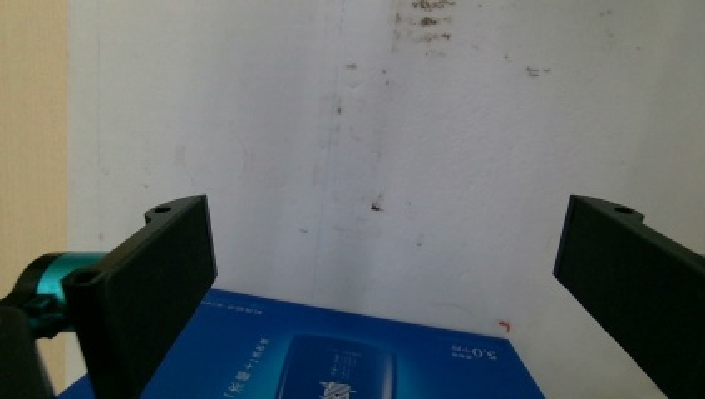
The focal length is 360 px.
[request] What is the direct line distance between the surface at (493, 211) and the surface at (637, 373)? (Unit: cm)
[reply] 17.4
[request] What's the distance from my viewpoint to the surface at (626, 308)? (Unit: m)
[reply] 0.078
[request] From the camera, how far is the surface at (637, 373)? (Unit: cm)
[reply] 27.9
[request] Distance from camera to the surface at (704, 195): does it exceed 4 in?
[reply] Yes.
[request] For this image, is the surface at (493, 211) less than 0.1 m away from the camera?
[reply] No.
